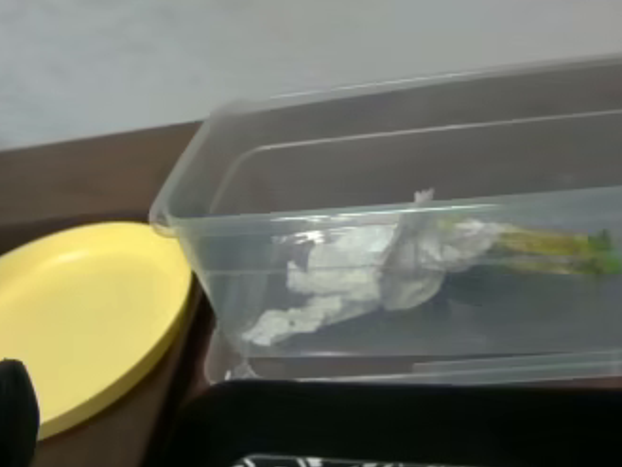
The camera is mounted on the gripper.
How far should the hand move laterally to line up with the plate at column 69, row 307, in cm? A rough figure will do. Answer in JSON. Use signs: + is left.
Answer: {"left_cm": 17}
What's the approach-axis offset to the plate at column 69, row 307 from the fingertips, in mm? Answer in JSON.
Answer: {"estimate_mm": 261}
